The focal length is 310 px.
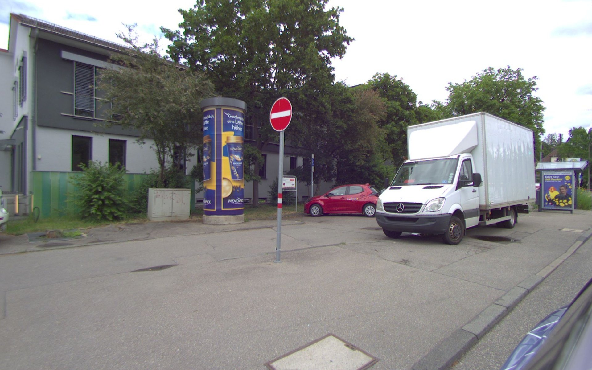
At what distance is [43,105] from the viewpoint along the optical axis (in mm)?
13211

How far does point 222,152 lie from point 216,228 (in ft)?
8.25

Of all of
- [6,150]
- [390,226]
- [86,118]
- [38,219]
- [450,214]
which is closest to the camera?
[450,214]

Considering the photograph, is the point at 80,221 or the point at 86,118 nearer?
the point at 80,221

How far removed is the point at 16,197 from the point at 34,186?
2.63 metres

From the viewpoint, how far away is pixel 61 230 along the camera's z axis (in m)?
8.24

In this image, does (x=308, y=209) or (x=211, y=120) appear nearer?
(x=211, y=120)

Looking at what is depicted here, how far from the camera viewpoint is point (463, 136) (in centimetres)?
835

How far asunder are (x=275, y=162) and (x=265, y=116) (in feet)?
21.2

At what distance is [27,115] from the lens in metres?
12.9

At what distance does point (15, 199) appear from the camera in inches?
498

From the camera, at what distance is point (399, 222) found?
25.2 feet

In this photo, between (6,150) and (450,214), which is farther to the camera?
(6,150)

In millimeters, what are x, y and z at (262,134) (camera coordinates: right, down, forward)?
(-1645, -2518, 17187)

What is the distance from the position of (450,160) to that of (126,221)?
10.7m

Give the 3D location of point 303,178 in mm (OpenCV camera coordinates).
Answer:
(821, -208, 21844)

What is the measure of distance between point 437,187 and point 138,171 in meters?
14.4

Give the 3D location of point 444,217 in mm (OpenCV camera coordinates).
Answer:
(3545, 808, 7103)

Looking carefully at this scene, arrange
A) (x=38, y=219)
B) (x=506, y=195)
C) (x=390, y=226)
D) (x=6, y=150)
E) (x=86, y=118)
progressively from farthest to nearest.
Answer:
(x=6, y=150) > (x=86, y=118) > (x=38, y=219) > (x=506, y=195) > (x=390, y=226)

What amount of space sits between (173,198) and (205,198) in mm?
1876

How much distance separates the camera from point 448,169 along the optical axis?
9.06 metres

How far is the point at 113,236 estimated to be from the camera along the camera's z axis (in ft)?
27.5

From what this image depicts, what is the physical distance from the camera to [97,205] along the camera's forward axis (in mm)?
10435
